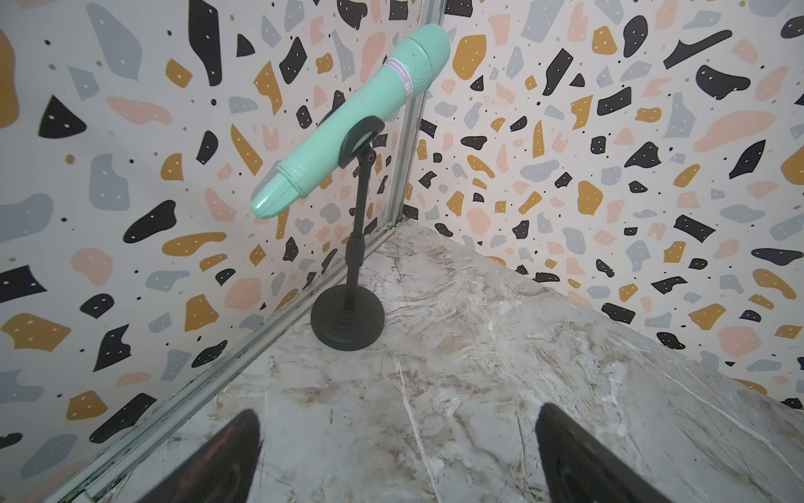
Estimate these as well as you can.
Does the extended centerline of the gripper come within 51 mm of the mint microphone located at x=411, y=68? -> no
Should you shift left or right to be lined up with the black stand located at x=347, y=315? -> left
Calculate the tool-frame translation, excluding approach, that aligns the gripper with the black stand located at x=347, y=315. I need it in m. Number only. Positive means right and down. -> (-0.075, 0.172)
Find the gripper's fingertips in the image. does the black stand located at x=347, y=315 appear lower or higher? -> higher
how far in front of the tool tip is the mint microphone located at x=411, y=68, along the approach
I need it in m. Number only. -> 0.229
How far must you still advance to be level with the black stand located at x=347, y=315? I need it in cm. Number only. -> 28.1
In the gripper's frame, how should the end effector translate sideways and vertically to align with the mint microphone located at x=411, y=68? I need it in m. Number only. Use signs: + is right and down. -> (0.013, -0.118)
